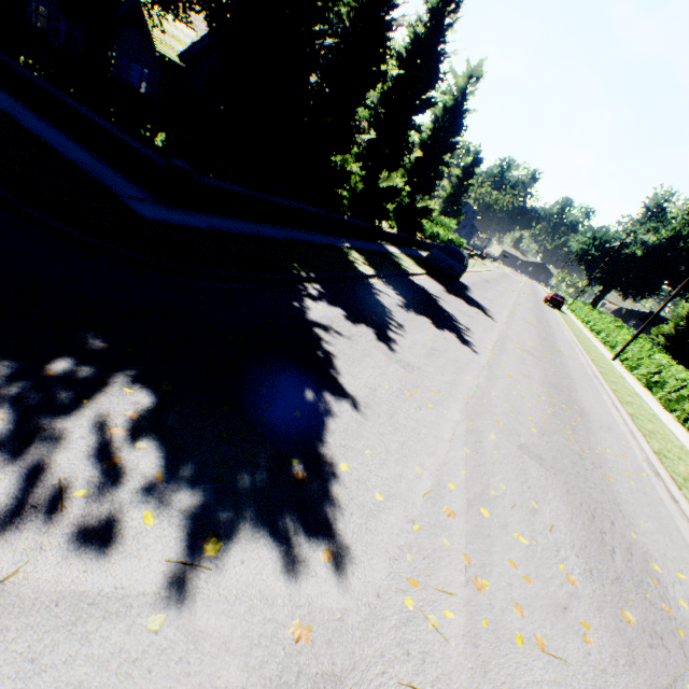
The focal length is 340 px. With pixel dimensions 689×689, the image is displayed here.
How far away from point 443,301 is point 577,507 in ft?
30.7

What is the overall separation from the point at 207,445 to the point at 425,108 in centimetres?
1786

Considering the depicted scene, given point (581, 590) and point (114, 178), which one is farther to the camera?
point (114, 178)

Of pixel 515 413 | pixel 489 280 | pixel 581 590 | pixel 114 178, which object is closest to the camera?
pixel 581 590

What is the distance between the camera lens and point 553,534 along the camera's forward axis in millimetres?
4172

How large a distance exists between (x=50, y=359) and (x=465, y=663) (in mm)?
4081

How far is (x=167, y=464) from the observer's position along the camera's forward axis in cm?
268

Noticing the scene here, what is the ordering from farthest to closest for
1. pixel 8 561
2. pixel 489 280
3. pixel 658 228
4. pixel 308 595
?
1. pixel 658 228
2. pixel 489 280
3. pixel 308 595
4. pixel 8 561

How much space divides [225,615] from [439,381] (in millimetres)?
5257

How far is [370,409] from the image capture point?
4652 millimetres

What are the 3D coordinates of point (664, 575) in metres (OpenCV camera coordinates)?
(4.22, 3.04, 4.54)

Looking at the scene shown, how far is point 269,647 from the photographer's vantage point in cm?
202

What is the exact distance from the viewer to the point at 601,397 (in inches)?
468

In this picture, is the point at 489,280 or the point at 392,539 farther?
the point at 489,280

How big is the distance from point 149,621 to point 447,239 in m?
36.7

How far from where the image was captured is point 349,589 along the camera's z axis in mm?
2510

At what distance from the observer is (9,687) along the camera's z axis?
4.92 ft

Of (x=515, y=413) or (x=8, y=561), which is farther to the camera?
(x=515, y=413)

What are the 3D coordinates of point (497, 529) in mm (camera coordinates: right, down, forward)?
(1684, 2027, 3781)

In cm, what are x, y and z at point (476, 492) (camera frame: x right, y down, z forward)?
(159, 179, 416)

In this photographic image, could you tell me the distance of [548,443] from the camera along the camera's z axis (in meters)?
6.47

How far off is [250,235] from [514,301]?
23059 mm

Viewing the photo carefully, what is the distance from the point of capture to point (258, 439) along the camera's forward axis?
10.9 feet
